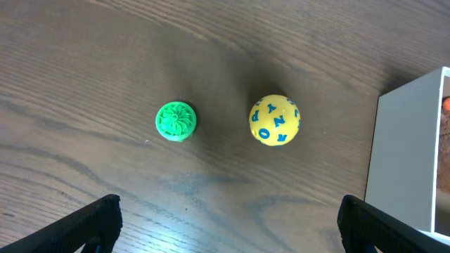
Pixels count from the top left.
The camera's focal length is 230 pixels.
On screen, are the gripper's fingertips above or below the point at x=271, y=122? below
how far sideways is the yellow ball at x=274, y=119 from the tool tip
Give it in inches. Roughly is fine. right 2
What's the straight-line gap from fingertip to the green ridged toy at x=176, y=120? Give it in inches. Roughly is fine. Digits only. 8
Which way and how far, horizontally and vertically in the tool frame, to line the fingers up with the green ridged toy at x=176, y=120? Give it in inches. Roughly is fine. left 3, then down 2
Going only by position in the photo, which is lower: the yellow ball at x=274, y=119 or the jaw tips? the jaw tips
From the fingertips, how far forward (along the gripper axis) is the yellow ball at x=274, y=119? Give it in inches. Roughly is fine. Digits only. 7
